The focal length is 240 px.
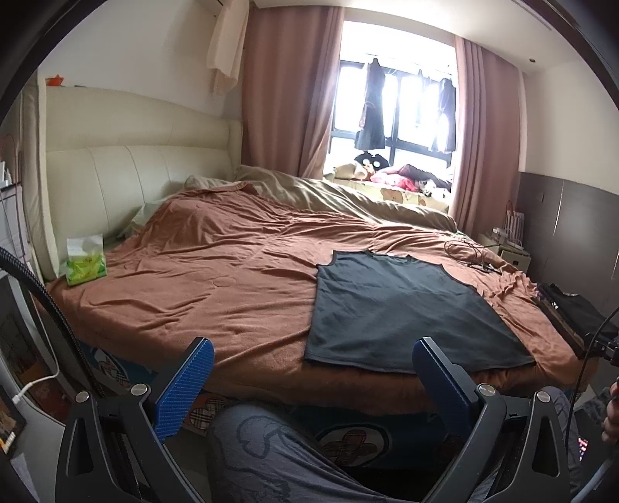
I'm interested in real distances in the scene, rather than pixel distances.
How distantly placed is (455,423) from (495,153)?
2.182 m

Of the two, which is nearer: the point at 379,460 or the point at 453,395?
the point at 453,395

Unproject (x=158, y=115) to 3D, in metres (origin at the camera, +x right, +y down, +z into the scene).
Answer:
(-0.727, -0.728, 0.787)

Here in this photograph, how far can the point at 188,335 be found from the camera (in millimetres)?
324

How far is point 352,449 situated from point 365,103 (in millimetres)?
2208

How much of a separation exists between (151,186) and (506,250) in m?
2.230

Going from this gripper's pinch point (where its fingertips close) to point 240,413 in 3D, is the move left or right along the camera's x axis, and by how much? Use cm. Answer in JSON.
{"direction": "left", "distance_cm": 9.0}

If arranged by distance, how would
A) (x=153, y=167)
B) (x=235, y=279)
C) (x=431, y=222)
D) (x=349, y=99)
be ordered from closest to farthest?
(x=235, y=279) → (x=153, y=167) → (x=431, y=222) → (x=349, y=99)

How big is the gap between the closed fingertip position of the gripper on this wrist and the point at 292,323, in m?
0.279

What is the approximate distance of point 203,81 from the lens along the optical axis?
1060 mm

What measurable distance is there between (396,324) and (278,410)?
26.3 centimetres

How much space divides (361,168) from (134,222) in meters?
1.643

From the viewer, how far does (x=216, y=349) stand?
315mm

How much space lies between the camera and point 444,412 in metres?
0.072

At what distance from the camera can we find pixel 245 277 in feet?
1.835

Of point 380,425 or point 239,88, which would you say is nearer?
point 380,425

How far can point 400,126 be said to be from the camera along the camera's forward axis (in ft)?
6.121

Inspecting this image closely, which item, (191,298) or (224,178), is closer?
(191,298)

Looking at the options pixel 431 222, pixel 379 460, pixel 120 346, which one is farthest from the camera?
pixel 431 222

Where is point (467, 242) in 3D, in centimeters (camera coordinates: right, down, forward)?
(80.2, -12.6, 100.8)

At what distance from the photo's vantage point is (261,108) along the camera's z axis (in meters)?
1.462

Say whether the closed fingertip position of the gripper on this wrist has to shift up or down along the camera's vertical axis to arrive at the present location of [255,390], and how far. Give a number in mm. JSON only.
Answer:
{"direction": "down", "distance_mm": 135}

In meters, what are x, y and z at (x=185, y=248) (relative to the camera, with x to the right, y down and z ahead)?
(-0.382, -0.058, 0.658)

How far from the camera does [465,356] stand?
32.4cm

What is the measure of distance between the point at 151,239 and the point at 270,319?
21.20 inches

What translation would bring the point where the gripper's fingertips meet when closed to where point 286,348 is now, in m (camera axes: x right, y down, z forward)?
(-0.035, 0.086, 0.208)

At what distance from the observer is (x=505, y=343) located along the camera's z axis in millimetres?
342
